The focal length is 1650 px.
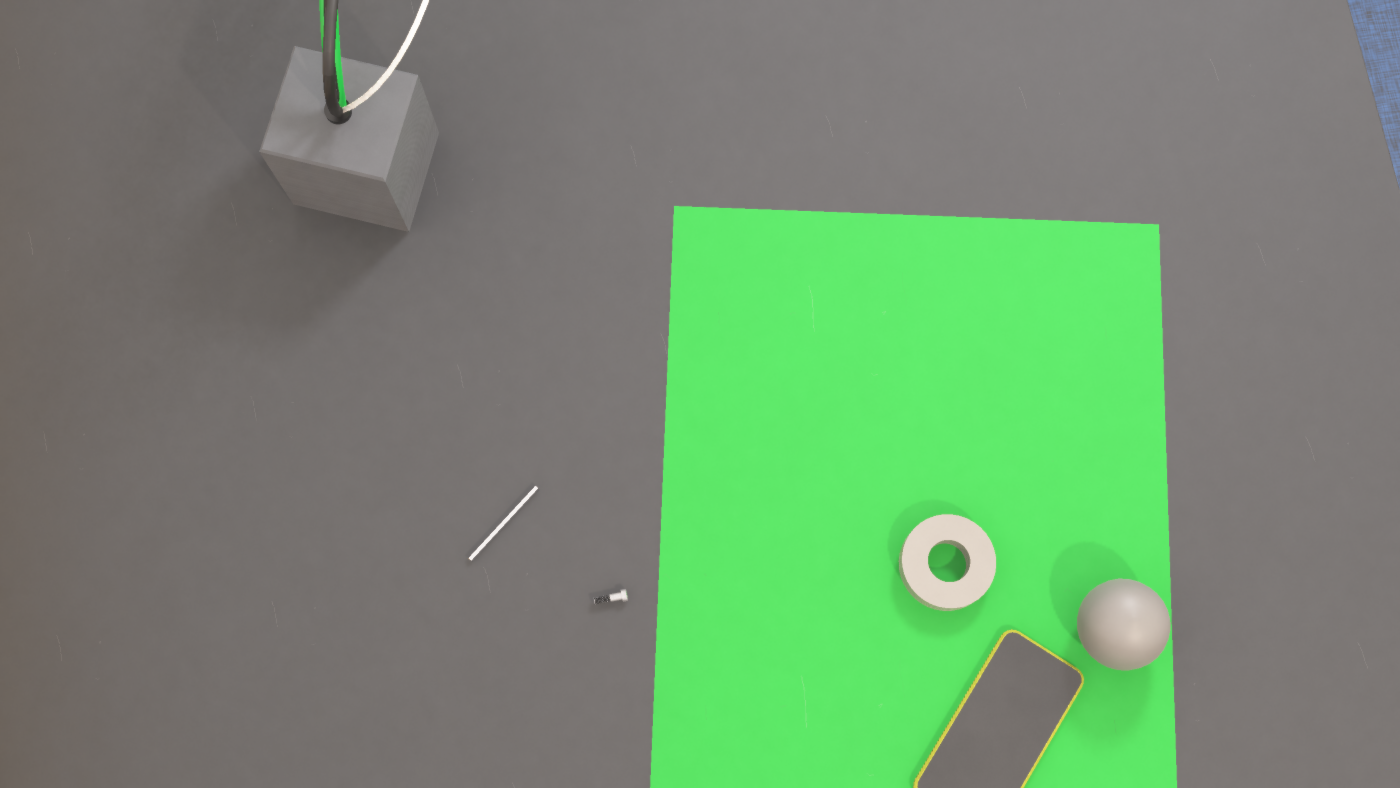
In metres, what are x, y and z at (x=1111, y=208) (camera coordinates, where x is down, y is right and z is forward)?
(-0.149, 0.330, 1.325)

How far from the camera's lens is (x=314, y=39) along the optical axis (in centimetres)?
135.0

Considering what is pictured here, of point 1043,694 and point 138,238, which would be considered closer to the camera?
point 1043,694

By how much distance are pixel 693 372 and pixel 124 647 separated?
0.47m

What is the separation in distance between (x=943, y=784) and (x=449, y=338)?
0.51 metres

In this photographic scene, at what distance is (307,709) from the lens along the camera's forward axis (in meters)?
1.22

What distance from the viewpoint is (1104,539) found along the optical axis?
126.1 cm

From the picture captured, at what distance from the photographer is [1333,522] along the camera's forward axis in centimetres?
126.7

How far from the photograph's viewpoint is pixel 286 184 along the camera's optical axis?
1.27 m

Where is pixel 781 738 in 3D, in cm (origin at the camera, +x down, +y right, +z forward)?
(25.5, 6.0, 122.3)

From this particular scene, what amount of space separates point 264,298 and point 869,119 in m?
0.50

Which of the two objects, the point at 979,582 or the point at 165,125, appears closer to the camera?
the point at 979,582

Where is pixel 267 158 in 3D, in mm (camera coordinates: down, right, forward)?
(-173, -319, 1217)

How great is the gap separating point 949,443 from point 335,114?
1.707 ft

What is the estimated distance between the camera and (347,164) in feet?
3.95

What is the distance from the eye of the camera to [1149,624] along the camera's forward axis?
118.2 centimetres

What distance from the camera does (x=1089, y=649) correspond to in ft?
3.95

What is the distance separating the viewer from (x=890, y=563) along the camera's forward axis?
1255mm

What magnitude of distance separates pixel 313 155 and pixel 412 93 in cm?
8.6

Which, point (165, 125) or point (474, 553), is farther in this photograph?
point (165, 125)

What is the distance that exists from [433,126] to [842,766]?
58.6 centimetres
